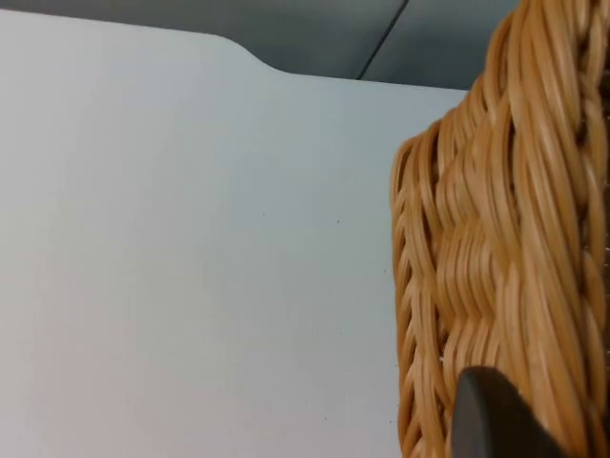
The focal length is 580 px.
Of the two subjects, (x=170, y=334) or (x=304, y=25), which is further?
(x=304, y=25)

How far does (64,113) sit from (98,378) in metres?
0.187

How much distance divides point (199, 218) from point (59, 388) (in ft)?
0.452

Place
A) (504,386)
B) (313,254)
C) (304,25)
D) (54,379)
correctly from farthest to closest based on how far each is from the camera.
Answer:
(304,25) > (313,254) > (54,379) > (504,386)

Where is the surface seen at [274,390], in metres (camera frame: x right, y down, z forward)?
(-0.022, 0.095, 0.370)

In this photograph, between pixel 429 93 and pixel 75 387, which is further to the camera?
pixel 429 93

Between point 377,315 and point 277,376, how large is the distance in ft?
0.281

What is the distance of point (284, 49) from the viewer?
0.546 m

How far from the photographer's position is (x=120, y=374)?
1.138 ft

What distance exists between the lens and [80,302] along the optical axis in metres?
0.357

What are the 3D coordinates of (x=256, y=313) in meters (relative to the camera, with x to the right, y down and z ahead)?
(-0.034, 0.049, 0.388)

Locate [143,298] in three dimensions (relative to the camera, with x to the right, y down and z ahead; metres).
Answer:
(-0.104, 0.037, 0.370)

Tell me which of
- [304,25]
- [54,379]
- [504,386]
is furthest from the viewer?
[304,25]

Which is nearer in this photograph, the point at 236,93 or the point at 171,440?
the point at 171,440

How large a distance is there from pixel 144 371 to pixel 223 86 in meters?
0.229

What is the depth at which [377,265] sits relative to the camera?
1.410 feet

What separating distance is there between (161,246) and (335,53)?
0.278m

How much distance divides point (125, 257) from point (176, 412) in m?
0.104

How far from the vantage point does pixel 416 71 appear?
595 mm

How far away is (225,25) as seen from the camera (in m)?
0.512

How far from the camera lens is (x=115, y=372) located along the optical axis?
34.6 centimetres

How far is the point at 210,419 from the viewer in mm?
352

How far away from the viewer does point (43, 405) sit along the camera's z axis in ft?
1.072
